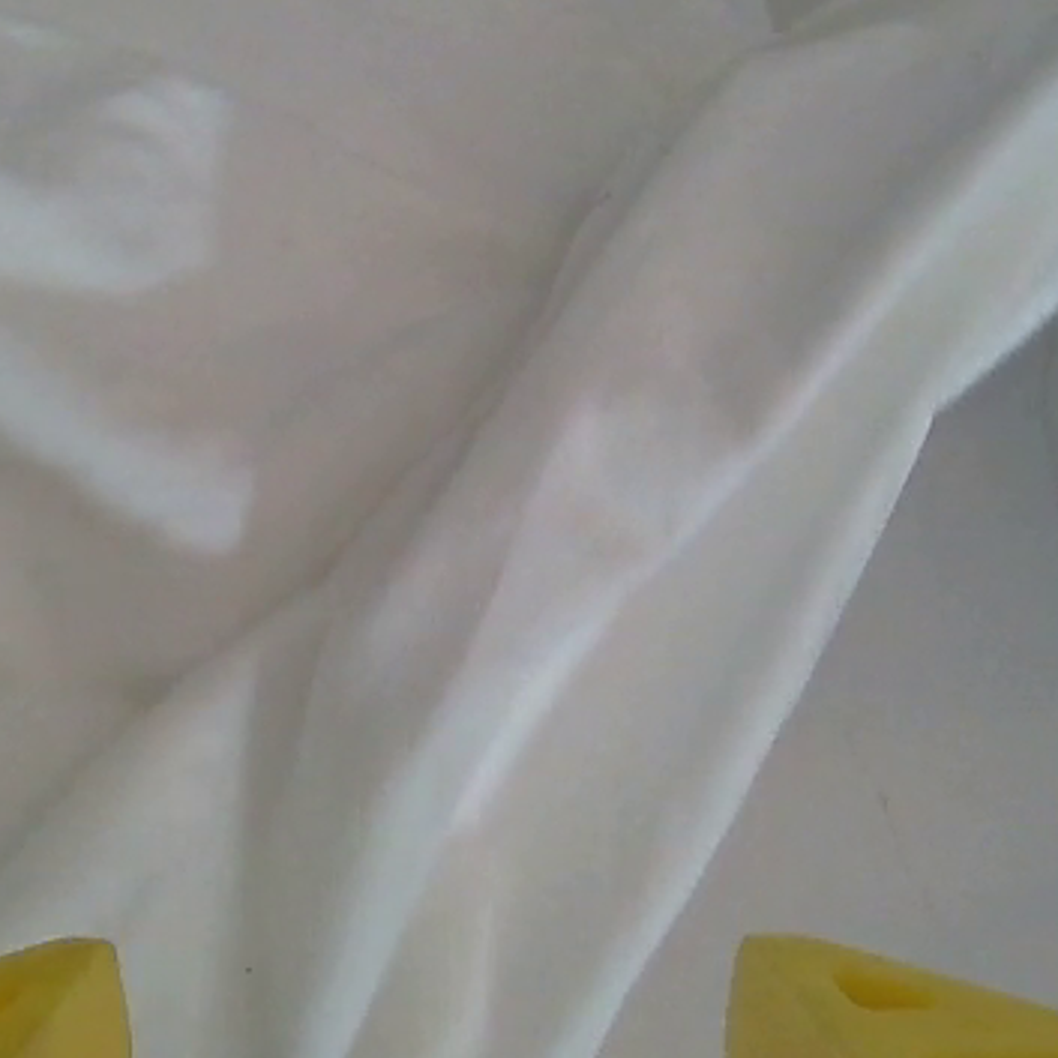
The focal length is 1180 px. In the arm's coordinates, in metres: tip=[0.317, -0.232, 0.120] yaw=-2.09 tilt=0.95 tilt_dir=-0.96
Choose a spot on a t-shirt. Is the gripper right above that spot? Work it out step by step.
T-shirt: pixel (648, 531)
Where the gripper would land: (75, 1012)
Offset right in the image ≈ 0.069 m
Offset up in the image ≈ 0.072 m
Image right, in the arm's axes = (cos(yaw), sin(yaw)) = (cos(-2.09), sin(-2.09)) = (-0.496, -0.868)
Image up, in the arm's axes = (-sin(yaw), cos(yaw)) = (0.868, -0.496)
Move = offset right × image right + offset up × image up = 0.069 × (-0.496, -0.868) + 0.072 × (0.868, -0.496) = (0.028, -0.096) m
Target = tip + move = (0.317, -0.232) + (0.028, -0.096) = (0.345, -0.328) m
Distance to move = √(0.028² + (-0.096)²) = 0.100 m
Lined up (within 0.02 m)? 0.100 ≥ 0.02, so no
